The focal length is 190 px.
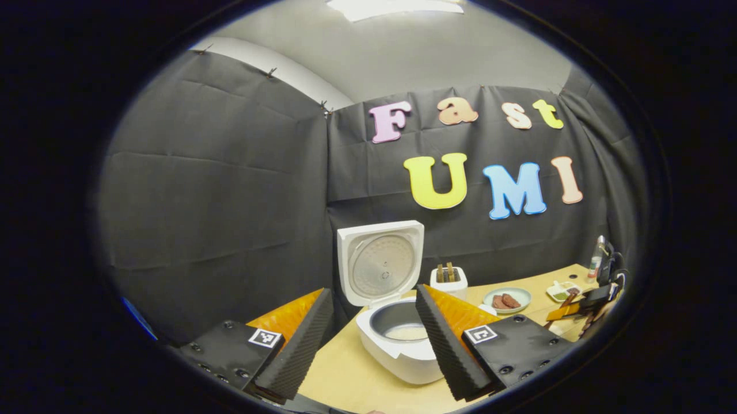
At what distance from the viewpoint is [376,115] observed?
3.896ft

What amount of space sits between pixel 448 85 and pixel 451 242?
1.28 metres

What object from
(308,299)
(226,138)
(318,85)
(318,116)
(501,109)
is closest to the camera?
(308,299)

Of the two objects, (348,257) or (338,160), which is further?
(338,160)

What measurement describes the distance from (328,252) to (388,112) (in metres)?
1.16

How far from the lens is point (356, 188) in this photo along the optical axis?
3.776ft

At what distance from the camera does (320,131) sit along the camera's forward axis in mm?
1288

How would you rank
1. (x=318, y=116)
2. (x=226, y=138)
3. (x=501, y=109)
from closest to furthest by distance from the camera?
(x=226, y=138) < (x=501, y=109) < (x=318, y=116)

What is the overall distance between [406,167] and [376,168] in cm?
19.6

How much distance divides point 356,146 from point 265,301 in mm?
1204

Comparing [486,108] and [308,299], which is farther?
[486,108]

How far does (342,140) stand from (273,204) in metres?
0.76

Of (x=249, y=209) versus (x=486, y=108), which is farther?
(x=486, y=108)

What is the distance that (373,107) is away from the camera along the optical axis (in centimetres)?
121.4

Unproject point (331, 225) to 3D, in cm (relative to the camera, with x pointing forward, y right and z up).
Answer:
(119.8, -25.1, -12.6)

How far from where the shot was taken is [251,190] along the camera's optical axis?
72.3 cm

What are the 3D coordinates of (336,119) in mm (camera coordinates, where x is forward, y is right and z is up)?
(1342, -269, 839)

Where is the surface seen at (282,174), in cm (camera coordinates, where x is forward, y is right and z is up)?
(90.5, -46.7, 21.3)

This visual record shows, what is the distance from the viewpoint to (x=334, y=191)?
120.9 centimetres

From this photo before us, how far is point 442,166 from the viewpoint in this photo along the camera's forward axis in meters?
0.96

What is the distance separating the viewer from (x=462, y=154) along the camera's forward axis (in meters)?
0.91

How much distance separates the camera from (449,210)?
0.92 m

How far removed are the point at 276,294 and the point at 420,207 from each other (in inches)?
36.15
